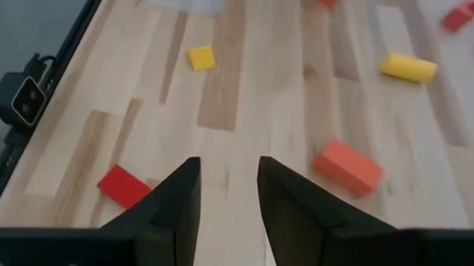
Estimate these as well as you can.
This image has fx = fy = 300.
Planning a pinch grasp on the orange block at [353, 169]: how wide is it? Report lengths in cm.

Approximately 3.9 cm.

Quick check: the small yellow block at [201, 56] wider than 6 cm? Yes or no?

No.

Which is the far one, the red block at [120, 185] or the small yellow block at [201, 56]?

The small yellow block.

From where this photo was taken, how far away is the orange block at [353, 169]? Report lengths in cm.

Approximately 30.8 cm.

